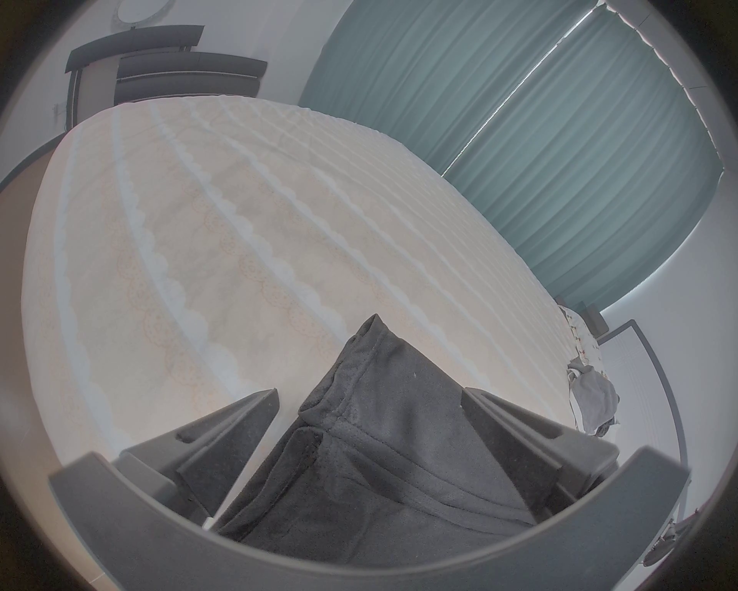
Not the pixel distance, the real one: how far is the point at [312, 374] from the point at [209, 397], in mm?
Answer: about 62 mm
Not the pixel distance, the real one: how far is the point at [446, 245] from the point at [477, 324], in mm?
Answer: about 169 mm
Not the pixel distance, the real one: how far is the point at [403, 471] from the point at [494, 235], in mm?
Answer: about 1002 mm
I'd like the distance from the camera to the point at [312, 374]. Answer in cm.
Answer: about 12.0 cm
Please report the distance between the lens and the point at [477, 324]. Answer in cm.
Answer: about 25.9 cm
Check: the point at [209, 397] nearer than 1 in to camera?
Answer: no
